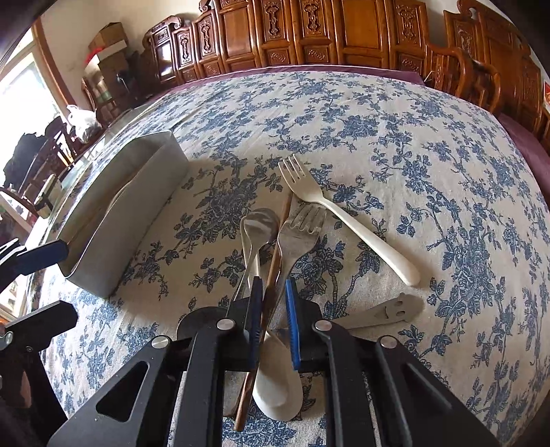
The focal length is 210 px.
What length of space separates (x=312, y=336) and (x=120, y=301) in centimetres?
19.0

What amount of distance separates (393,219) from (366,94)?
279 millimetres

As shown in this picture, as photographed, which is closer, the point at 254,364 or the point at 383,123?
the point at 254,364

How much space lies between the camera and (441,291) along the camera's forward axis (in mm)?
113

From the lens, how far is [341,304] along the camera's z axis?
0.129m

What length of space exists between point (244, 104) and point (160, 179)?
23.3 centimetres

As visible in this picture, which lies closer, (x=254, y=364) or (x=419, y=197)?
(x=254, y=364)

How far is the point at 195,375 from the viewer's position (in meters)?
0.051

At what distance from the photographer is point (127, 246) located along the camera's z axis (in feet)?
0.588

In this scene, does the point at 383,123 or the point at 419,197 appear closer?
the point at 419,197

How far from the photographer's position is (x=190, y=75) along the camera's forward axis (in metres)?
1.133

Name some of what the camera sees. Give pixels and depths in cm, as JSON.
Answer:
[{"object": "brown chopstick", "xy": [275, 261], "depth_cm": 13.8}]

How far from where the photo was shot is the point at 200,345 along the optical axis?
0.217 ft

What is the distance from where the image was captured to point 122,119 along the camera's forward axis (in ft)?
2.130

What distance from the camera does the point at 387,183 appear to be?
17.5cm

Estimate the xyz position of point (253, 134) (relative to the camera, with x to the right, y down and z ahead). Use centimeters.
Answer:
(-2.7, -13.2, 26.4)

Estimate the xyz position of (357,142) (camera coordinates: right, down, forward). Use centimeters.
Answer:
(9.7, -10.4, 21.6)

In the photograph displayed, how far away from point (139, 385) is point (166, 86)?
1.914 m
